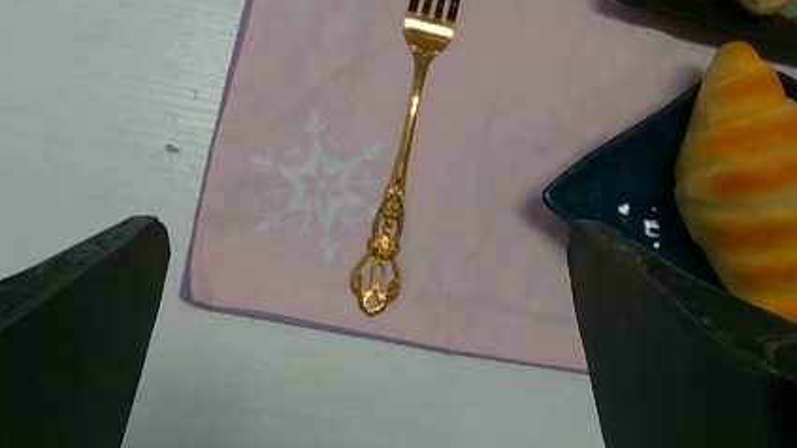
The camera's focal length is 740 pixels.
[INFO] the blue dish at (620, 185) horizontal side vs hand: Right
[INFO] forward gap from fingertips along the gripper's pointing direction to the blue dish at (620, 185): 5.7 inches
